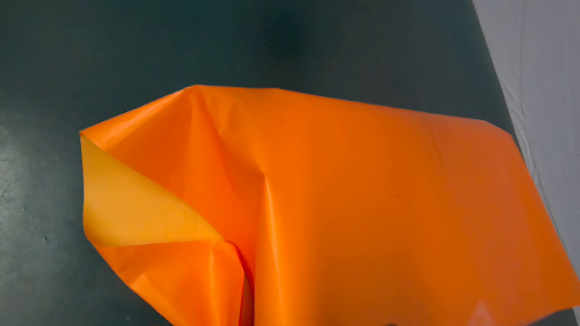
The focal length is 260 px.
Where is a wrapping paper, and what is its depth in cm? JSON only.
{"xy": [297, 220], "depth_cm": 12.3}
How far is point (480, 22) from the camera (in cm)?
45.4
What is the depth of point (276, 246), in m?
0.116
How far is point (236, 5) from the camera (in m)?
0.260
